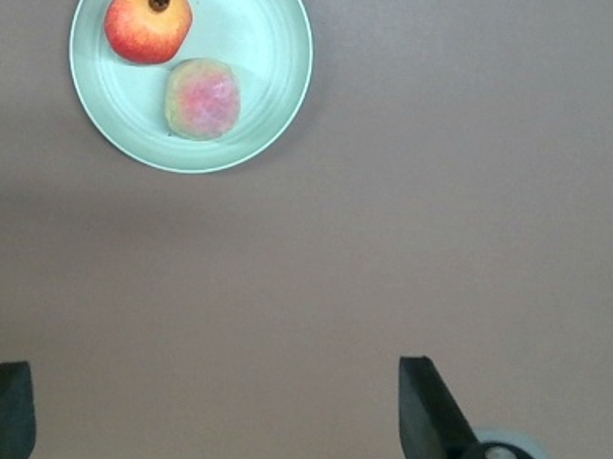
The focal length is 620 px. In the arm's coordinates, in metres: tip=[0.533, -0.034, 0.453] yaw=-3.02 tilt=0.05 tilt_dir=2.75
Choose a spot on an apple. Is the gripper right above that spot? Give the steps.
Apple: pixel (148, 18)
Where the gripper would land: (222, 144)
Gap right in the image: about -0.057 m
Gap up in the image: about 0.115 m
Image right, in the arm's axes = (cos(yaw), sin(yaw)) = (cos(-3.02), sin(-3.02)) = (-0.993, -0.121)
Image up, in the arm's axes = (-sin(yaw), cos(yaw)) = (0.121, -0.993)
Move = gap right * image right + gap up * image up = -0.057 * (-0.993, -0.121) + 0.115 * (0.121, -0.993) = (0.071, -0.107) m
Target = tip + move = (0.533, -0.034) + (0.071, -0.107) = (0.604, -0.141) m
Length of the move = sqrt(0.071^2 + (-0.107)^2) = 0.128 m
Lined up (within 0.02 m)? 0.128 >= 0.02, so no
